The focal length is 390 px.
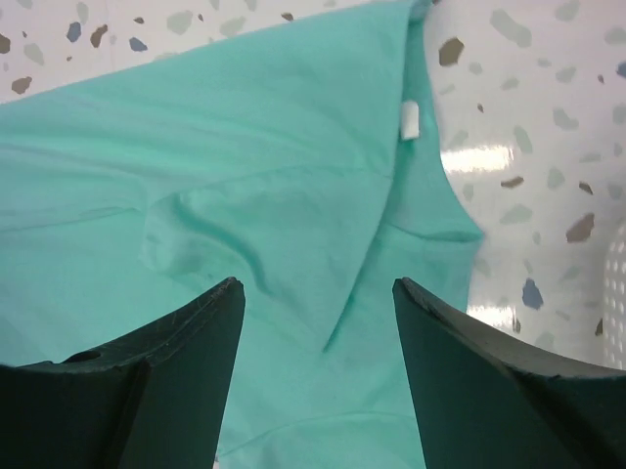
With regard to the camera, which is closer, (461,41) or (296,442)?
(461,41)

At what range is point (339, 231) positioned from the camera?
281 mm

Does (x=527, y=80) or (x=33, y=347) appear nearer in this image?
(x=527, y=80)

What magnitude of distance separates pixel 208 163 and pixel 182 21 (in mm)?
107

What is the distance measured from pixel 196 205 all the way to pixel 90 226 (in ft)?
0.320

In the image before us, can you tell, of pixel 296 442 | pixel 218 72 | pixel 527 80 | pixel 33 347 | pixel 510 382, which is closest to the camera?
pixel 510 382

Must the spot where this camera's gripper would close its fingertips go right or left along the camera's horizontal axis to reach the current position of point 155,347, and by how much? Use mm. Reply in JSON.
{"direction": "left", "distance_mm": 34}

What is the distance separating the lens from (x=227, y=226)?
295 mm

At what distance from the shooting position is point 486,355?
0.075 meters

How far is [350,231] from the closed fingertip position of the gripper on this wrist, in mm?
134

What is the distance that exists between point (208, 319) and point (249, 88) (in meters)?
0.220

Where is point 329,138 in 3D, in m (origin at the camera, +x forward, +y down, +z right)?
(0.275, -0.073, 0.006)

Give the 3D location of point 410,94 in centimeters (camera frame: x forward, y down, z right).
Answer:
(26.1, -10.0, 6.1)

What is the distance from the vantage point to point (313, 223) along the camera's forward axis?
0.284 m

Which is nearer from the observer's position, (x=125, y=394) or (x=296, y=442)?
(x=125, y=394)

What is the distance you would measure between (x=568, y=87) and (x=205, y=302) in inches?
10.23

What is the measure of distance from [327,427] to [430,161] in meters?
0.216

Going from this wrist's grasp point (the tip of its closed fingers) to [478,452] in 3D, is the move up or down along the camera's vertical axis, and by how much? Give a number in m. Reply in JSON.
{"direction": "down", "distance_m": 0.024}

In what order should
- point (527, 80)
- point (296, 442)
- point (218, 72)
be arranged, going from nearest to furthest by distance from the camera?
point (527, 80) < point (218, 72) < point (296, 442)

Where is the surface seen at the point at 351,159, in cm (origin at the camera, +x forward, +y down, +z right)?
(27.3, -5.7, 2.2)

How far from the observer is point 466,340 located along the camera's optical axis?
8.5 centimetres

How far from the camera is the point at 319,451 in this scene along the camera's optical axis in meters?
0.304

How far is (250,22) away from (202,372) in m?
0.259

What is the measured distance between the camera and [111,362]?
6.9 centimetres

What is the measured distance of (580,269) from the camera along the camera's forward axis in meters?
0.254

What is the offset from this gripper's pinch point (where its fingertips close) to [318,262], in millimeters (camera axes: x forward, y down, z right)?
(137, -2, 0)

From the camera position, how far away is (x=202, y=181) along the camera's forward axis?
0.295m
